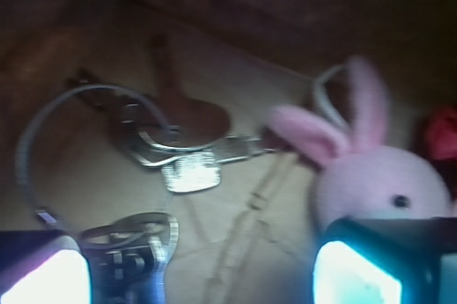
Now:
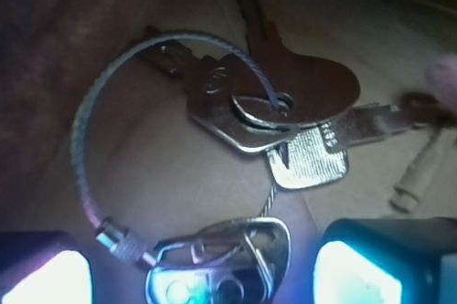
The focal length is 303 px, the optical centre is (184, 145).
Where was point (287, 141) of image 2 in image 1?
[178, 159]
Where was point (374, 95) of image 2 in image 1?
[242, 128]
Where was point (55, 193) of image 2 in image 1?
out of view
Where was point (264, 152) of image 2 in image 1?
[160, 167]
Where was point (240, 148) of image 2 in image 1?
[144, 163]
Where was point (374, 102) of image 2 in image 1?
[241, 133]
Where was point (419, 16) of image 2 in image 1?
[278, 73]
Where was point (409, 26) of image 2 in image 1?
[270, 79]
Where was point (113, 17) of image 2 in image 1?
[54, 60]
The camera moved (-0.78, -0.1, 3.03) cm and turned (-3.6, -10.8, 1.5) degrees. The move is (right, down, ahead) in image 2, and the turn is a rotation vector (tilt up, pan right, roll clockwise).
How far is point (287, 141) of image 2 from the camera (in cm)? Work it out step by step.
Match in image 1: (178, 159)
Lens distortion: small
Corrected for the turn = (178, 159) rotated by (3.6, 10.8, -1.5) degrees = (236, 139)
Disparity in x = 236 − 287 = -51 px
Pixels from centre = 236 − 184 = 52 px
Depth = (focal length × move right − pixels from centre × move ahead) / disparity = (303 × (-0.78) − 52 × 3.03) / (-51) = (-236.34 − 157.56) / (-51) = -393.9 / (-51) = 7.7 cm
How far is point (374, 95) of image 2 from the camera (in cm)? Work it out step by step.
Match in image 1: (242, 128)
Lens distortion: too large to triangulate
Depth ≈ 7.7 cm
